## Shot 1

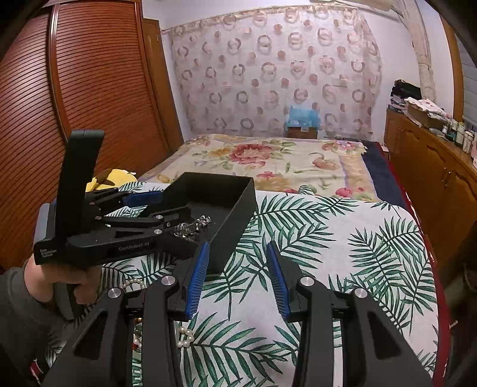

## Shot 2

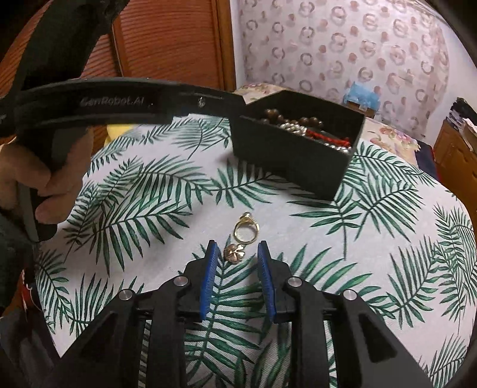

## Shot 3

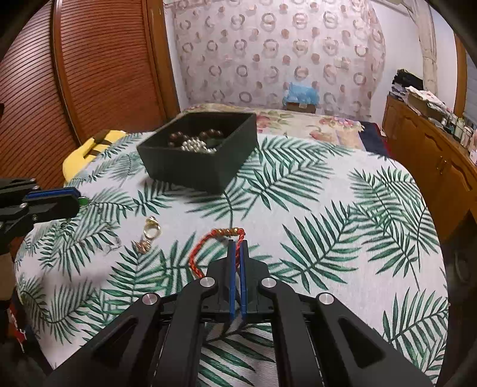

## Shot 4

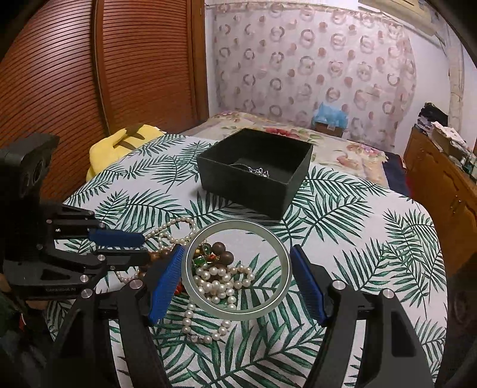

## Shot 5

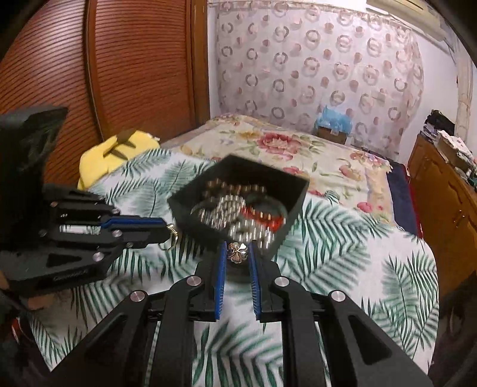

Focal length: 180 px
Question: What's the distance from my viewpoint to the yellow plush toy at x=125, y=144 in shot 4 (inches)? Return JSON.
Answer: {"answer_in": 24.2}

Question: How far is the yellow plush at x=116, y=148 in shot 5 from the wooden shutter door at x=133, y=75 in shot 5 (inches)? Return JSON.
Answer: {"answer_in": 18.7}

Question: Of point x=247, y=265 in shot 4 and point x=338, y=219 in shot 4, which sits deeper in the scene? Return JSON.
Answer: {"answer": "point x=338, y=219 in shot 4"}

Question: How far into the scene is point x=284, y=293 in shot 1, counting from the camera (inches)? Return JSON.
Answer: {"answer_in": 2.8}

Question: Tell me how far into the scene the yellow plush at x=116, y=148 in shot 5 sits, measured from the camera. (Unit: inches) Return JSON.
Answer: {"answer_in": 23.1}

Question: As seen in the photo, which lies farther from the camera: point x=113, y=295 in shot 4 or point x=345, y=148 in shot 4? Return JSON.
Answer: {"answer": "point x=345, y=148 in shot 4"}

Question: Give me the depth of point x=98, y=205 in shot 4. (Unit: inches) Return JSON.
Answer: {"answer_in": 10.0}

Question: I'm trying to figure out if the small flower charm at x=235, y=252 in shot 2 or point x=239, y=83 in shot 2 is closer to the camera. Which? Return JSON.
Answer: {"answer": "small flower charm at x=235, y=252 in shot 2"}

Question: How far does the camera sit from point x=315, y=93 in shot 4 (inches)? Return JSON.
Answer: {"answer_in": 62.4}

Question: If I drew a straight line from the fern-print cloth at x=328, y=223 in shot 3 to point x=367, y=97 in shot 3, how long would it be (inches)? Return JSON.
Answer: {"answer_in": 81.2}

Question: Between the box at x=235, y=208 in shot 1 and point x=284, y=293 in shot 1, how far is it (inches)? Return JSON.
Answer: {"answer_in": 5.9}

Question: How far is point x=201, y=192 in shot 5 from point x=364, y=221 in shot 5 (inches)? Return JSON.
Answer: {"answer_in": 9.9}

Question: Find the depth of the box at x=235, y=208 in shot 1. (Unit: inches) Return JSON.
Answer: {"answer_in": 8.5}

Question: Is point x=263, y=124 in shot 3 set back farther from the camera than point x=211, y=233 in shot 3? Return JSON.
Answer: {"answer": true}

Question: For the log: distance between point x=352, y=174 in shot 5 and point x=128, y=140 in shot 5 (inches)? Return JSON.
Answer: {"answer_in": 42.7}

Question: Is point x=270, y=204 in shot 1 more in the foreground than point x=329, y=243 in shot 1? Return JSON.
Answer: {"answer": false}

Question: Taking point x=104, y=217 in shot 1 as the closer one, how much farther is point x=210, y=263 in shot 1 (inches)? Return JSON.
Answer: {"answer_in": 2.2}

